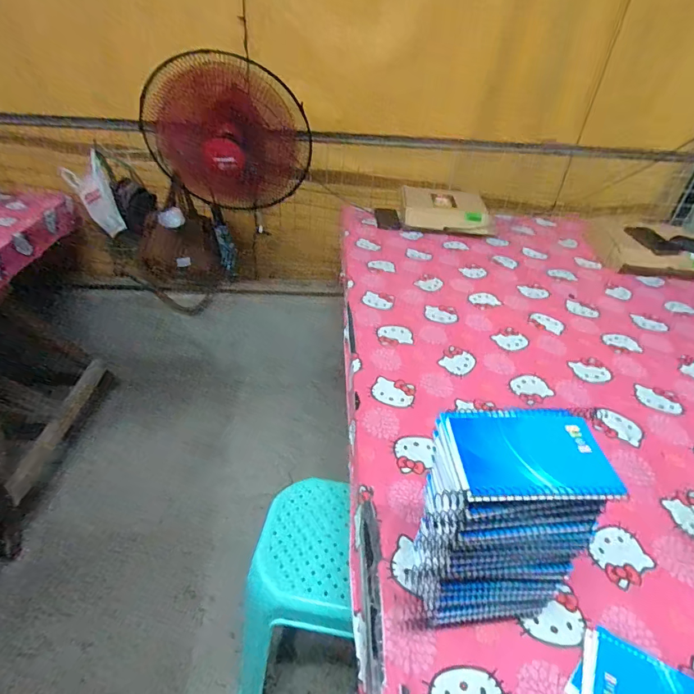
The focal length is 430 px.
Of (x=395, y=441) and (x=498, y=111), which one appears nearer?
(x=395, y=441)

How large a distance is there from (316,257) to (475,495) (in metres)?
1.558

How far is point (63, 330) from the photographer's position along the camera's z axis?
1.550 meters

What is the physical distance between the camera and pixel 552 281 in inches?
47.06

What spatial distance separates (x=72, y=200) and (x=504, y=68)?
5.495 ft

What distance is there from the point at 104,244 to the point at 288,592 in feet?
4.913

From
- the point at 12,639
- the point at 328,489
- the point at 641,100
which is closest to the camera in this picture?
the point at 328,489

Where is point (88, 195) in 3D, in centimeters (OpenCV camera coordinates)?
(-95.6, -55.9, 159.2)

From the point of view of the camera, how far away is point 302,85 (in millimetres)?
1580

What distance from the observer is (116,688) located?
1.112 m

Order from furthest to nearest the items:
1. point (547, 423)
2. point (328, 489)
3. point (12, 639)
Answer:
1. point (12, 639)
2. point (328, 489)
3. point (547, 423)

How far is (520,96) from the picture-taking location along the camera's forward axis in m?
1.686

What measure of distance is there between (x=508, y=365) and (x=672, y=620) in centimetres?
47.6

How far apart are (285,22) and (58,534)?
187.3 centimetres

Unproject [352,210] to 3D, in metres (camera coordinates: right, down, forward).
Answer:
(0.019, -0.479, 1.515)

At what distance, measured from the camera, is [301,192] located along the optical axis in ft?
5.160

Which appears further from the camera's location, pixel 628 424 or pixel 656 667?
pixel 628 424

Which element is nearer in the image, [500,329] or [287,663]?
[500,329]

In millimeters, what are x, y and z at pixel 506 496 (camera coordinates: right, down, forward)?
(126, 118, 339)

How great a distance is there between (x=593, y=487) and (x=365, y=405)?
1.480ft

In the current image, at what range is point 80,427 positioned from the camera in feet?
5.321

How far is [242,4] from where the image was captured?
1.443 meters

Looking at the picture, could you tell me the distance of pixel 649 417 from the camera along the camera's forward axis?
79.0cm
